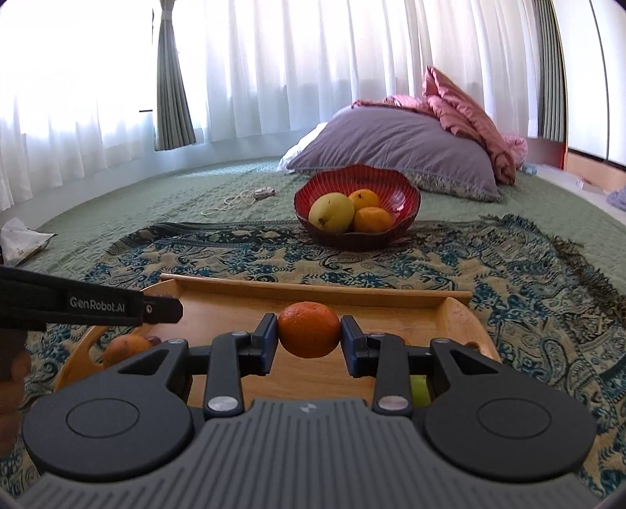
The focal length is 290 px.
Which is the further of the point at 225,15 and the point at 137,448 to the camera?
the point at 225,15

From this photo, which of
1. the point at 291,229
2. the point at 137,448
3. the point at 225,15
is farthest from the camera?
the point at 225,15

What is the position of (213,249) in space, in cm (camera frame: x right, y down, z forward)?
(-16.3, -0.1, 47.6)

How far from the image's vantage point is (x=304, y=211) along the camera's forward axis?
0.511m

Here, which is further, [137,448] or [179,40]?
[179,40]

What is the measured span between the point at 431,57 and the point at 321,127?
0.782 meters

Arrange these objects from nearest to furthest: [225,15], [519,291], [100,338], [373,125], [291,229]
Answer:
[100,338], [519,291], [291,229], [373,125], [225,15]

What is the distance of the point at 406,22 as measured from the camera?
43.59 inches

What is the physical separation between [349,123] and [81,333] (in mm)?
934

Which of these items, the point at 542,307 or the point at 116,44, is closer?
the point at 542,307

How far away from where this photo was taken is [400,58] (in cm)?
122.2

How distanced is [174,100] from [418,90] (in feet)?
4.413

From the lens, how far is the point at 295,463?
4.0cm

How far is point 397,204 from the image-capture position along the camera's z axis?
1.629 feet

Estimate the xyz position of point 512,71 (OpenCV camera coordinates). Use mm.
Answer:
(1109, -977, 1082)

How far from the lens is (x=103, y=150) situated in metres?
1.102

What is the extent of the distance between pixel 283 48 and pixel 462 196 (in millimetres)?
1261

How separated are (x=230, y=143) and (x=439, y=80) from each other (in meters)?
1.231

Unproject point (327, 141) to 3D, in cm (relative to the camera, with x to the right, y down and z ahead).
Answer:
(5.7, -36.2, 92.7)

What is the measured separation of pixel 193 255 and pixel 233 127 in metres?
1.366

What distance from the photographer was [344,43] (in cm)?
124.8

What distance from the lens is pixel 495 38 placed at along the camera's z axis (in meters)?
1.021

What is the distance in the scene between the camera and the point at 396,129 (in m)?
0.828
